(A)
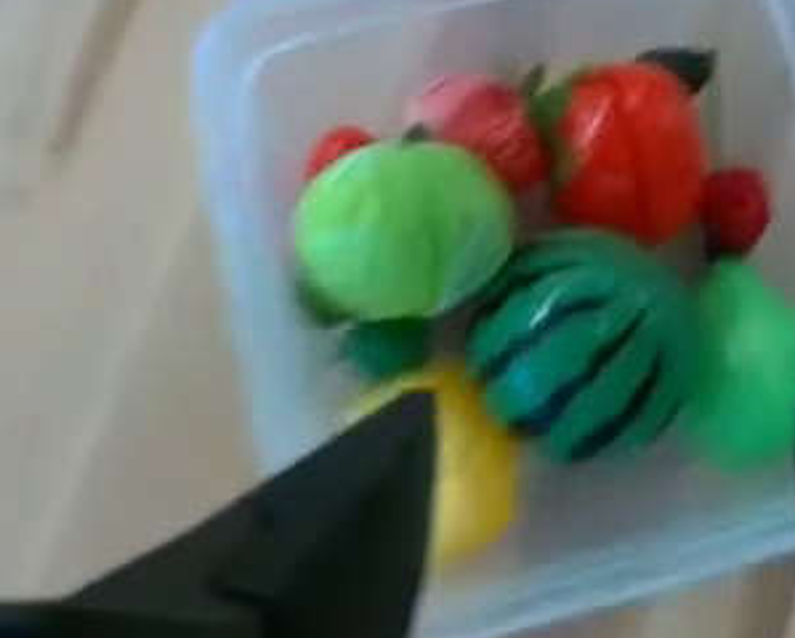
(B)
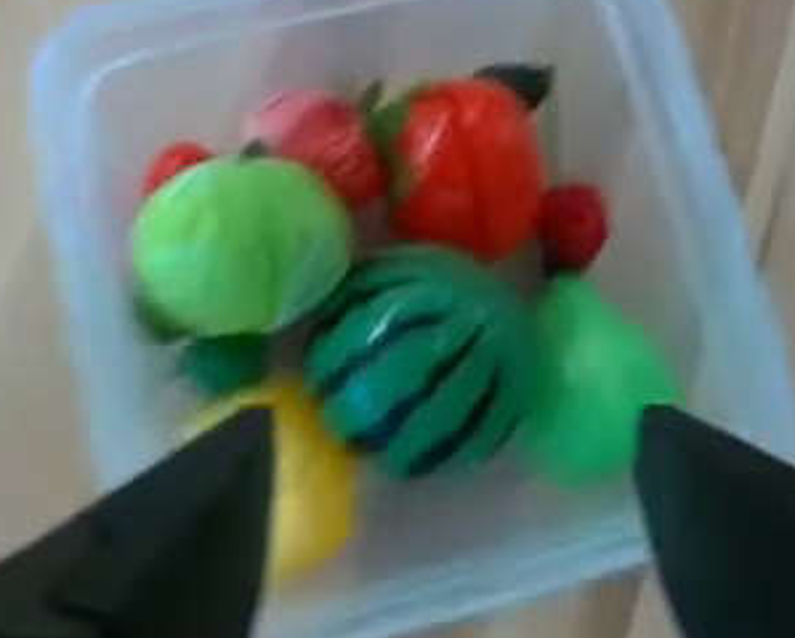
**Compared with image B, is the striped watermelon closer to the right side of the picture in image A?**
Yes

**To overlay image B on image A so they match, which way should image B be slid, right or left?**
Right

